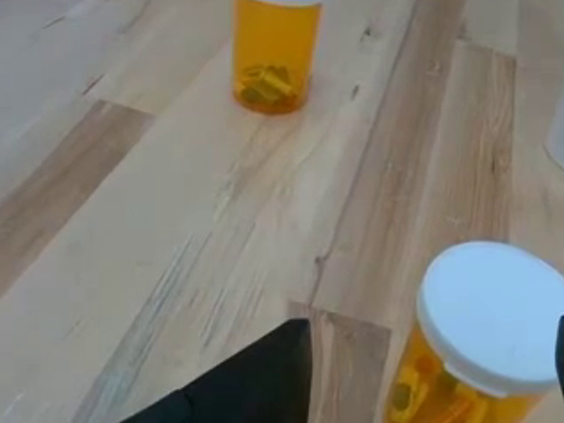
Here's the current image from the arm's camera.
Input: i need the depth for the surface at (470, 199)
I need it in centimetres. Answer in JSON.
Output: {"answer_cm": 27.9}
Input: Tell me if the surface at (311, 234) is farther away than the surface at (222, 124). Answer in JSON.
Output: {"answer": false}
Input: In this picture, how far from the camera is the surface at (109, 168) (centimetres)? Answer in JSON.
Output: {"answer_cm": 27.1}
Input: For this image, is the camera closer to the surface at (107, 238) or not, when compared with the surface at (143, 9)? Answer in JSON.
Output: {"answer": true}
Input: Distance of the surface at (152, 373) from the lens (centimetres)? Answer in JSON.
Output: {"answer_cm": 20.0}
